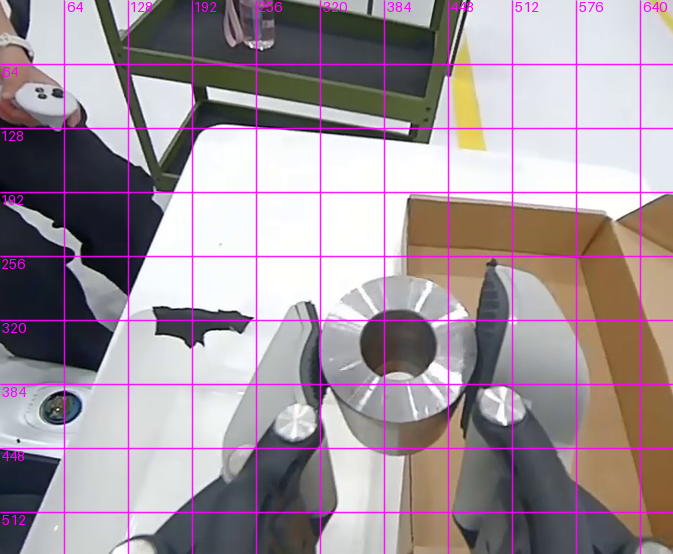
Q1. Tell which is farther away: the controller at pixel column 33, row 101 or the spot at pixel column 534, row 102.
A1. the spot at pixel column 534, row 102

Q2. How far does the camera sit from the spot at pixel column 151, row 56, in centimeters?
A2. approximately 97.0 cm

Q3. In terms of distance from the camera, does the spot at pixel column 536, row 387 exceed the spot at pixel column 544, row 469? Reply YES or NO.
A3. YES

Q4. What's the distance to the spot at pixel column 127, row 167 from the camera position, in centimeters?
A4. approximately 74.6 cm

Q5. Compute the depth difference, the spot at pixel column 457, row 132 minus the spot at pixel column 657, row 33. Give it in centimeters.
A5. approximately -57.8 cm

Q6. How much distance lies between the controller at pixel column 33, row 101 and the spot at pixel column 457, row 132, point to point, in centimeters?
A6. approximately 128.4 cm

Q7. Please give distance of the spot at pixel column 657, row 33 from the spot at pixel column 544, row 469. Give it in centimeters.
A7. approximately 299.6 cm

